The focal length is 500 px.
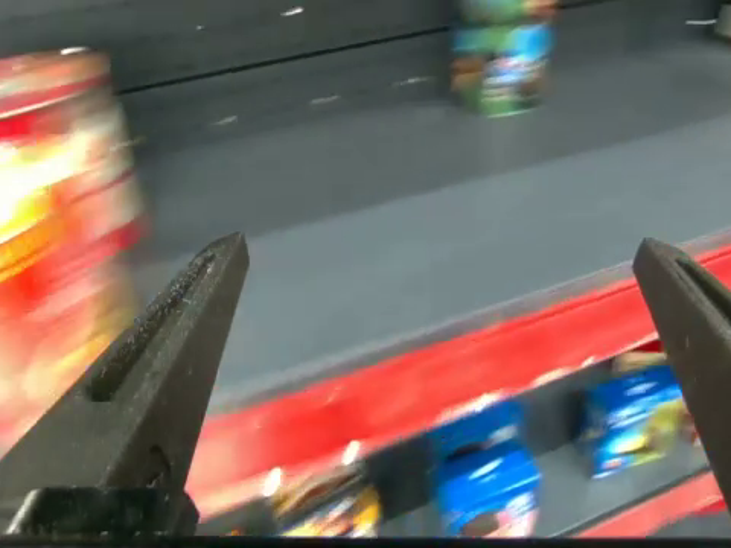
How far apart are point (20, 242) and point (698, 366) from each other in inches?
8.29

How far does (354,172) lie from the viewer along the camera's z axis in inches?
15.59

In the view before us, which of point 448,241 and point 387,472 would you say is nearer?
point 448,241

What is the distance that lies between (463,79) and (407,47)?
0.062 meters

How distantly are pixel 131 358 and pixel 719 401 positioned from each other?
4.03 inches

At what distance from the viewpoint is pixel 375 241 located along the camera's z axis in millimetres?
324

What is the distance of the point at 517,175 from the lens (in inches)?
14.49

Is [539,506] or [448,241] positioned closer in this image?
[448,241]

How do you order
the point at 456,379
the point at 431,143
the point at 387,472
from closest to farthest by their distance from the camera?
the point at 456,379
the point at 431,143
the point at 387,472

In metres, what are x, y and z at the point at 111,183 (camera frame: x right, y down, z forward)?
(-0.152, -0.055, 0.316)

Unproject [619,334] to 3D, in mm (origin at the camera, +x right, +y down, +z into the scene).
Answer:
(151, 36, 285)

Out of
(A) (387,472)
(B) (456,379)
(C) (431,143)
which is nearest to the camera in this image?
(B) (456,379)

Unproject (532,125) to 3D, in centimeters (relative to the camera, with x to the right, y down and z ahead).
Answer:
(14.7, -13.0, 43.0)

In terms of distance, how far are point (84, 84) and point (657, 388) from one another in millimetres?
596

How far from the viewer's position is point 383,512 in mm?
592

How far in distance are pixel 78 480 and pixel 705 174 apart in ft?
1.351

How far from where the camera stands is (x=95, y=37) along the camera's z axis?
1.286 feet

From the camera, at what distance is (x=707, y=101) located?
44.1 centimetres

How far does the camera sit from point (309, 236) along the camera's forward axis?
1.105ft

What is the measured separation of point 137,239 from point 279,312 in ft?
0.454

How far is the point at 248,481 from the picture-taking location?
0.245m

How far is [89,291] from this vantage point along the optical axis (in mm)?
224

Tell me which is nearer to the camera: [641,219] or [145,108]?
[641,219]
